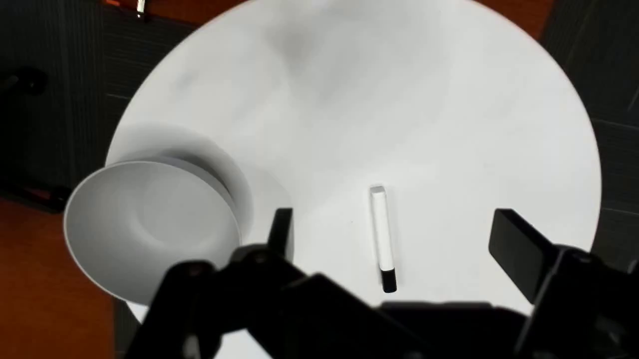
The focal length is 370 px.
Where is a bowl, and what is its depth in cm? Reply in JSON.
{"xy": [155, 224], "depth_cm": 42.7}
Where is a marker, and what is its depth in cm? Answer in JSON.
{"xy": [383, 234], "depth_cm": 43.1}
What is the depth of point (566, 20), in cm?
102.9
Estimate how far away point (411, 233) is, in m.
0.444
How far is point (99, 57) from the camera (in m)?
1.035
